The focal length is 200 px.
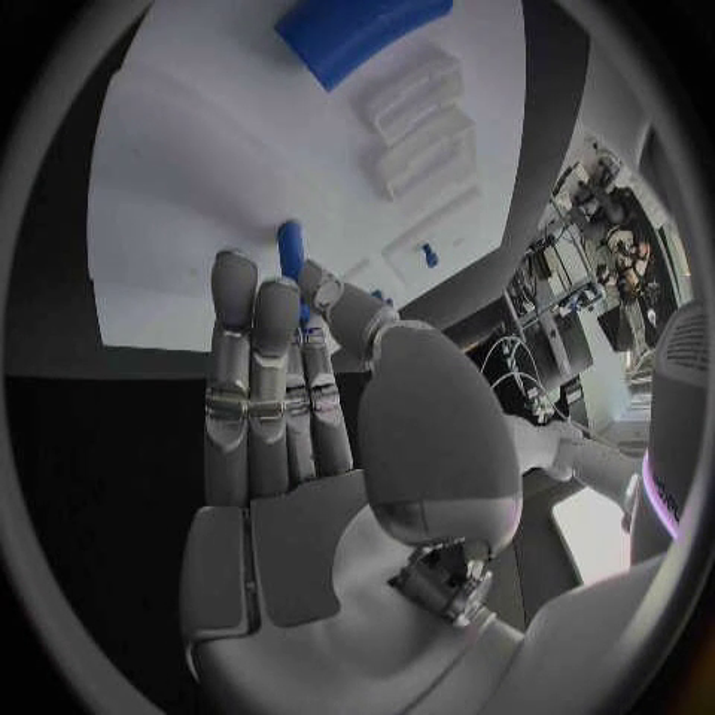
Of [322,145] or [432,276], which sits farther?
[432,276]

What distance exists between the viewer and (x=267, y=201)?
0.108 meters

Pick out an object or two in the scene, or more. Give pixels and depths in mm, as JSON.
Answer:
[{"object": "peg", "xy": [291, 243], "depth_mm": 114}]

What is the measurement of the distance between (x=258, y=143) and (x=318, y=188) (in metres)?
0.047

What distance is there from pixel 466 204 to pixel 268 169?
18.2 centimetres

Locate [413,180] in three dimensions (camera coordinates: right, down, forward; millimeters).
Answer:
(48, -110, 129)

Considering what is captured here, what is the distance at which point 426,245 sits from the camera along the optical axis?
0.197m

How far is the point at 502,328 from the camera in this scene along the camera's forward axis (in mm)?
1302

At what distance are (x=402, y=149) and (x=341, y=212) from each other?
5.8 centimetres

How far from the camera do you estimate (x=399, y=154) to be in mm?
108

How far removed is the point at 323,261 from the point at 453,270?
0.222m

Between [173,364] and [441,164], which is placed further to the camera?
[173,364]

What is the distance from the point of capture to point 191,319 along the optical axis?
0.540ft

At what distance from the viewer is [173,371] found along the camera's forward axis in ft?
0.760

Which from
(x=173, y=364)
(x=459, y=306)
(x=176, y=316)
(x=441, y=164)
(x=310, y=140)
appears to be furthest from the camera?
(x=459, y=306)

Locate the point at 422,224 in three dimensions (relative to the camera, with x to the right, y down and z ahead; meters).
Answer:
(0.069, -0.104, 0.174)

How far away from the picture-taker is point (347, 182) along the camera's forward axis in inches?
4.64

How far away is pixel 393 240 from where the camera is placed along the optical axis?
0.612 feet
